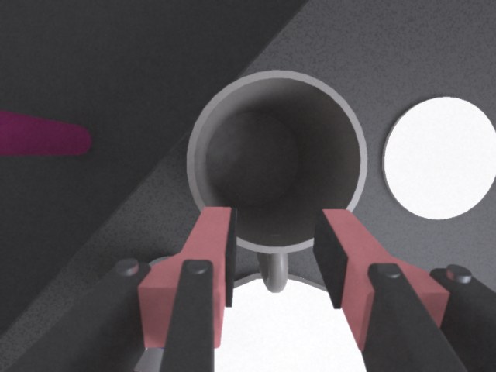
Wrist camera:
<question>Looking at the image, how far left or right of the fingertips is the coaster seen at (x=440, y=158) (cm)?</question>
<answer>Looks like 14.5 centimeters right.</answer>
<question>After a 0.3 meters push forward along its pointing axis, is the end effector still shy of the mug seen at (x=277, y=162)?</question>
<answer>No</answer>
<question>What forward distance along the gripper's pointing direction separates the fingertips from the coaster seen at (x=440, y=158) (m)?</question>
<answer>0.146 meters from the fingertips.</answer>
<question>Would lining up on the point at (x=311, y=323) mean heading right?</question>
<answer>Yes</answer>
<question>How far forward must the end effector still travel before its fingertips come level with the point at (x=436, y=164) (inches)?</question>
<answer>5.7 inches more.</answer>
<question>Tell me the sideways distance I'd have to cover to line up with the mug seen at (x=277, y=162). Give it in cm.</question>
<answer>Around 1.2 centimeters right.</answer>
